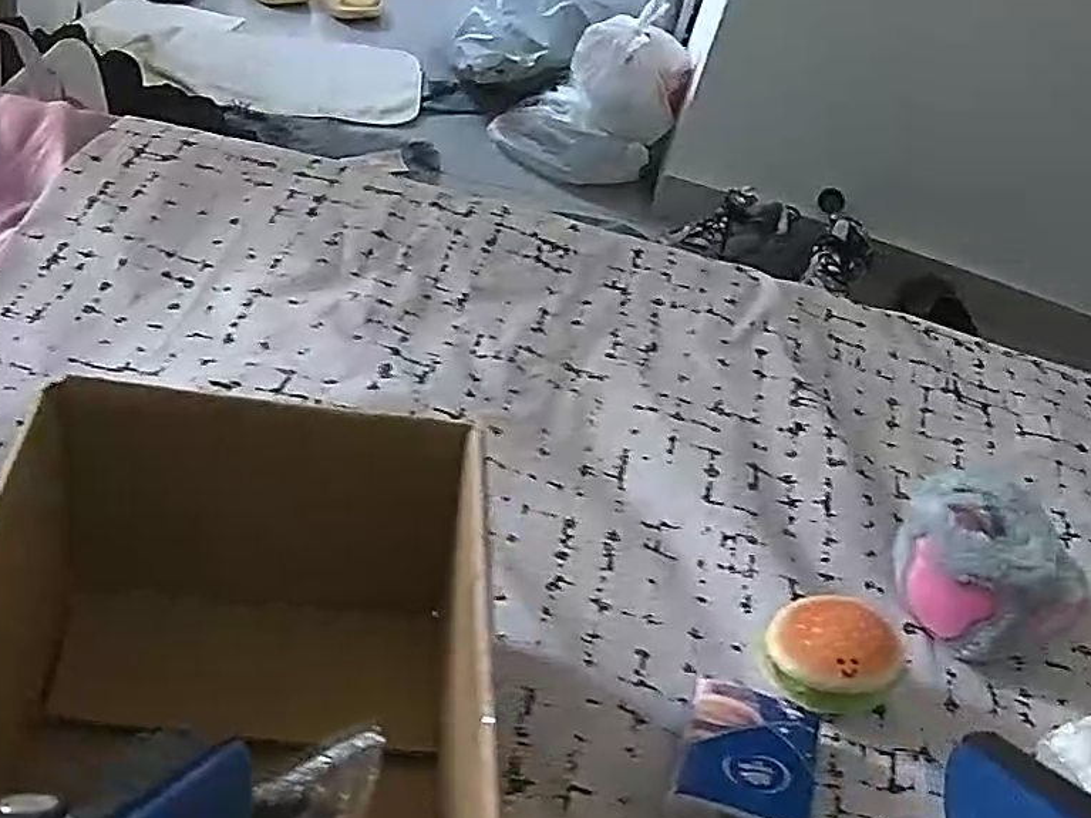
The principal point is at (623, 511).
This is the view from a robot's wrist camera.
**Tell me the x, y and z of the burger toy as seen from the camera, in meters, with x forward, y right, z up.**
(0.417, 0.094, -0.066)

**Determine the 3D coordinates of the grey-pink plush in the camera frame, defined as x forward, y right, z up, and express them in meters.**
(0.446, 0.171, -0.031)

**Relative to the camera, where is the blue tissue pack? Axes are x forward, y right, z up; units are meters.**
(0.365, 0.051, -0.101)

